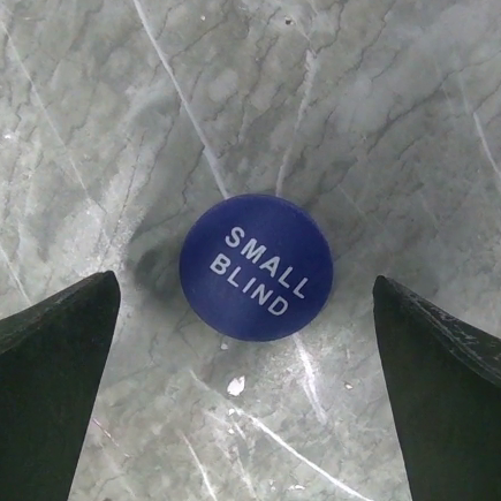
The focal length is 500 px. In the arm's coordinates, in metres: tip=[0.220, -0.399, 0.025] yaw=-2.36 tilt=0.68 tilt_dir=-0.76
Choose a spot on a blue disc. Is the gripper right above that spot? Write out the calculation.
Blue disc: pixel (256, 268)
Going straight down, the gripper lands at: (244, 279)
Offset right in the picture ~ 0.004 m
Offset up in the picture ~ 0.004 m
Picture right, in the arm's axes = (cos(yaw), sin(yaw)) = (cos(-2.36), sin(-2.36)) = (-0.710, -0.704)
Picture up, in the arm's axes = (-sin(yaw), cos(yaw)) = (0.704, -0.710)
Move = offset right * picture right + offset up * picture up = 0.004 * (-0.710, -0.704) + 0.004 * (0.704, -0.710) = (0.000, -0.006) m
New position = tip + move = (0.220, -0.399) + (0.000, -0.006) = (0.220, -0.405) m
Length of the move = sqrt(0.000**2 + (-0.006)**2) = 0.006 m
Lined up (within 0.02 m)? 0.006 < 0.02, so yes
